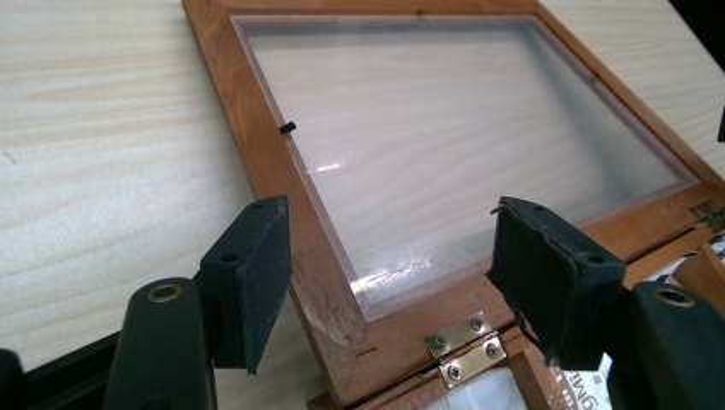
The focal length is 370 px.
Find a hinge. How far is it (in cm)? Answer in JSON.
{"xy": [467, 349], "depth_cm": 11.5}
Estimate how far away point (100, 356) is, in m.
0.061
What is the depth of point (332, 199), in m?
0.175
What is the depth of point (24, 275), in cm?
12.4
